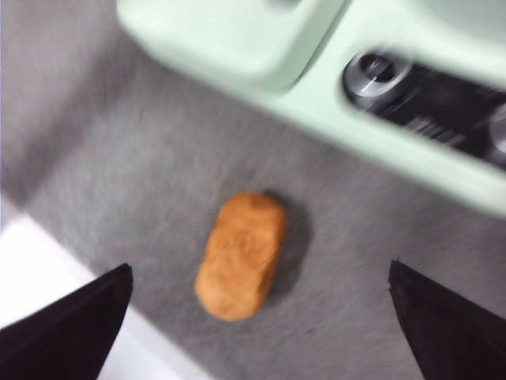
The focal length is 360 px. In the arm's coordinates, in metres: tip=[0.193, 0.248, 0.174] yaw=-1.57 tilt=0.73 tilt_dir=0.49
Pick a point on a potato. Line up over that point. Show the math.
Potato: pixel (238, 267)
Going straight down, the gripper lands at: (340, 279)
Gap right in the image ~ -0.059 m
Gap up in the image ~ 0.007 m
Image right, in the arm's axes = (cos(yaw), sin(yaw)) = (cos(-1.57), sin(-1.57)) = (0.001, -1.000)
Image up, in the arm's axes = (-sin(yaw), cos(yaw)) = (1.000, 0.001)
Move = gap right * image right + gap up * image up = -0.059 * (0.001, -1.000) + 0.007 * (1.000, 0.001) = (0.007, 0.059) m
Target = tip + move = (0.193, 0.248) + (0.007, 0.059) = (0.200, 0.307) m
Length of the move = sqrt(0.007**2 + 0.059**2) = 0.059 m
Already lined up (within 0.02 m)? 0.059 >= 0.02, so no
